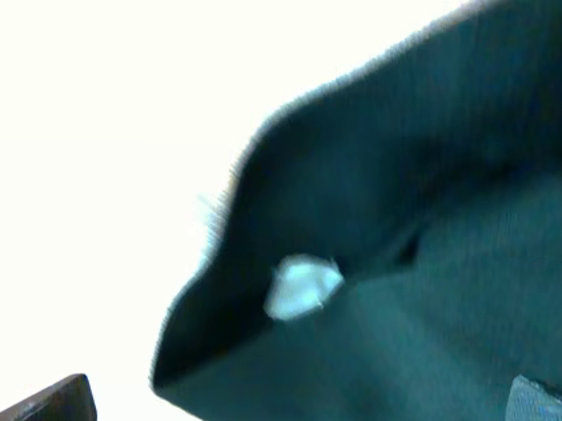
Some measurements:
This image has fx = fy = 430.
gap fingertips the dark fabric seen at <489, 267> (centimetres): 10
